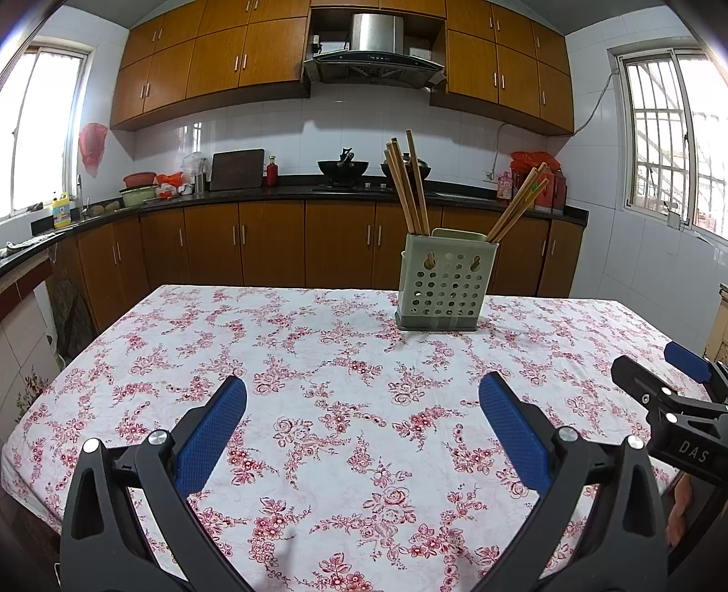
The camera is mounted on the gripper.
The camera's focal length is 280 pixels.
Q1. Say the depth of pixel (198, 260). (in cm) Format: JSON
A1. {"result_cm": 146}

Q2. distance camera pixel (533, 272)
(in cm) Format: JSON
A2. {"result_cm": 163}

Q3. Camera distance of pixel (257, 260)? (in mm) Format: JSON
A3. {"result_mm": 1495}

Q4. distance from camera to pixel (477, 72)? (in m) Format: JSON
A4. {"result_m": 1.27}

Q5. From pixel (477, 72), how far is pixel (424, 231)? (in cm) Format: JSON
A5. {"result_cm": 178}

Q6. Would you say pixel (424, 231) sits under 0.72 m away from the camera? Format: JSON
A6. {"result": true}

